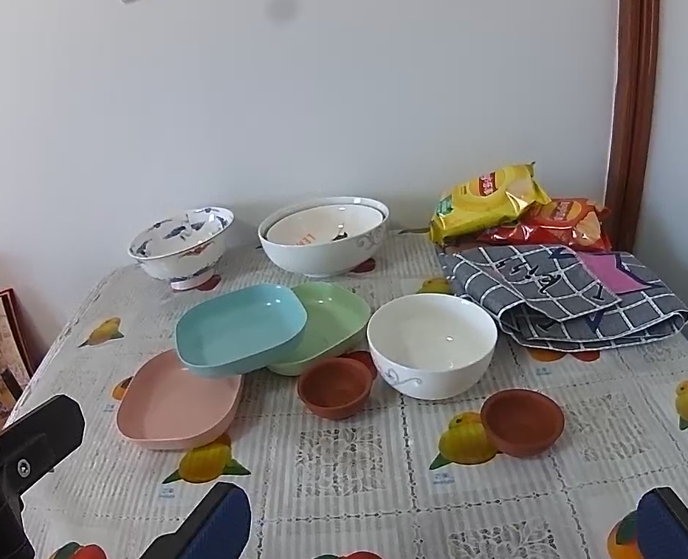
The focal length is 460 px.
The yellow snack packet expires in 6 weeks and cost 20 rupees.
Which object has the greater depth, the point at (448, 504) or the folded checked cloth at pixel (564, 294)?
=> the folded checked cloth at pixel (564, 294)
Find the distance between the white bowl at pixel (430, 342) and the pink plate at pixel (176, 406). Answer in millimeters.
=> 281 mm
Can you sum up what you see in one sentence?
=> Several bowls and plates, two snack packets and a folded checked cloth are laid out on a table with a fruit-print covering.
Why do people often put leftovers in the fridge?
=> The cold slows the growth of bacteria, so the food keeps longer.
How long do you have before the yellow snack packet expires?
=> The yellow snack packet expires in 6 weeks.
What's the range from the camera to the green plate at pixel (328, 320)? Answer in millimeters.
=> 555 mm
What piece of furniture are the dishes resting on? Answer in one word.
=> Table
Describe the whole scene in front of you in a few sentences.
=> A table with a fruit-patterned cover stands against a pale wall. On it are white bowls, small brown bowls, and pink, blue and green plates. A folded grey checked cloth lies on the right, with a yellow and a red snack packet behind it.
